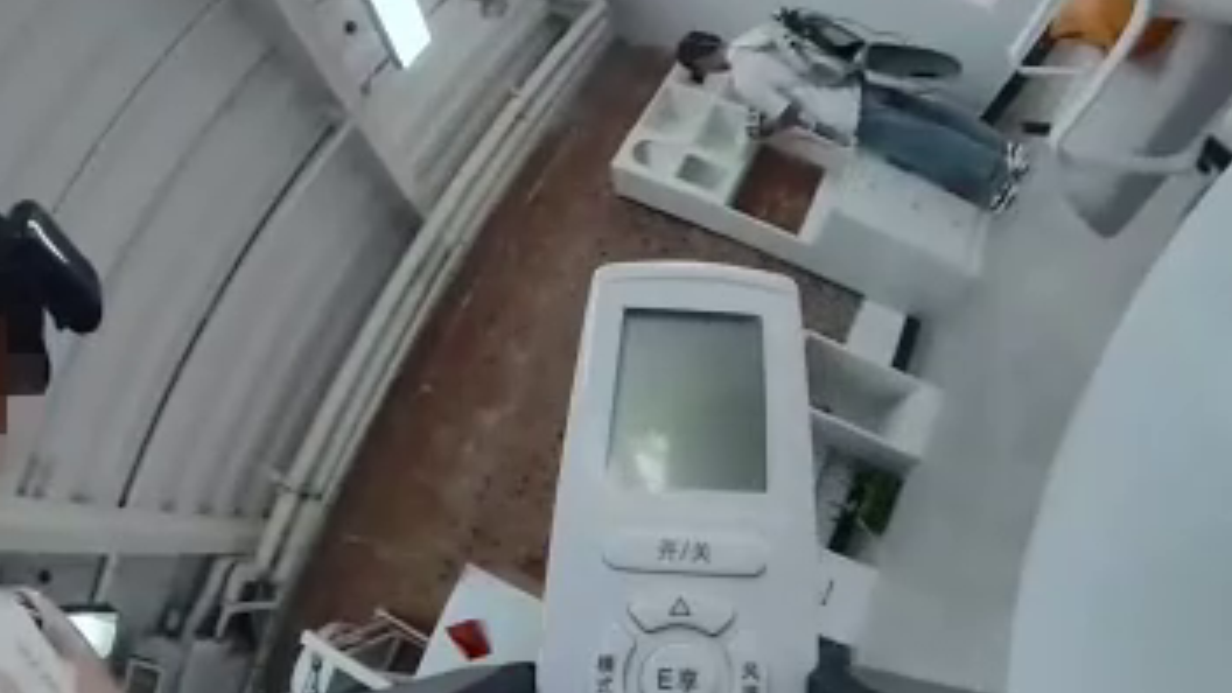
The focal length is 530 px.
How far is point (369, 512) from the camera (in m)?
2.546
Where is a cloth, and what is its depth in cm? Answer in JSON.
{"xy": [918, 134], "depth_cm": 218.7}
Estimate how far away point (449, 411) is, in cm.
266.9
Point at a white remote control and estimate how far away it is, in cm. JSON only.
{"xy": [677, 607], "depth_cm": 9.1}
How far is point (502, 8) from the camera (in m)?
2.114
